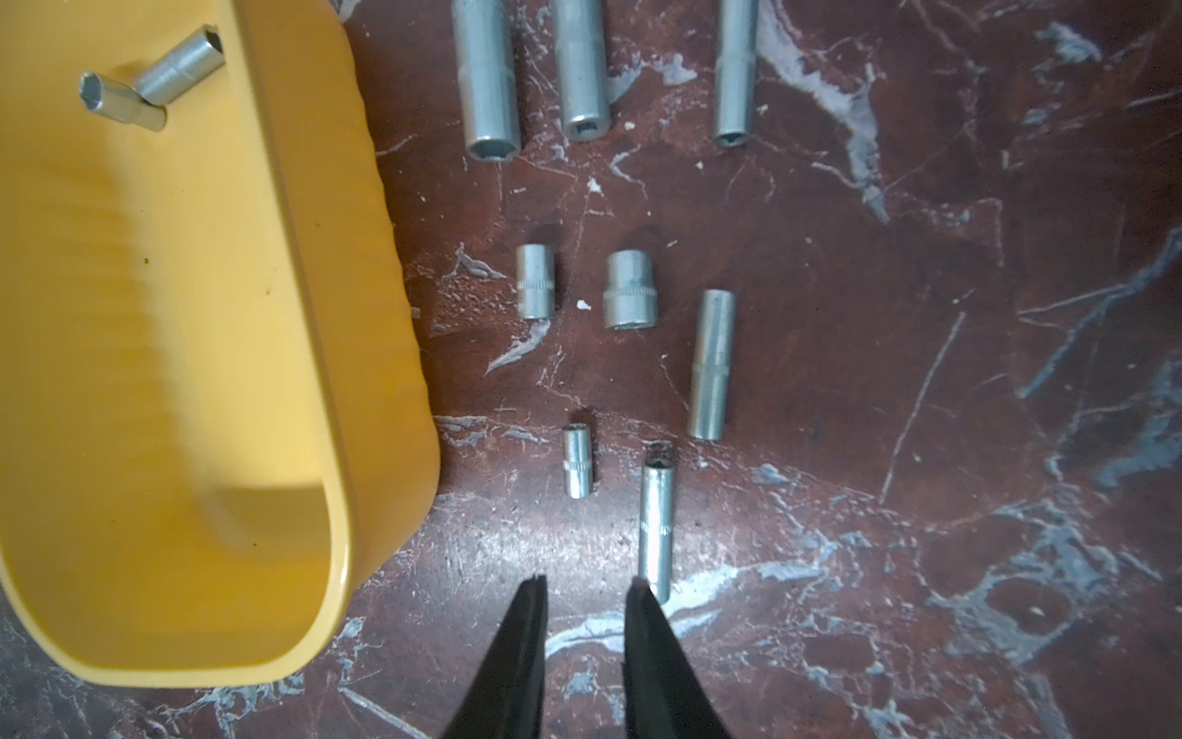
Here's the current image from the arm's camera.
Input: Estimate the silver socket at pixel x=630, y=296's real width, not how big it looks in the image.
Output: ~1.6 centimeters
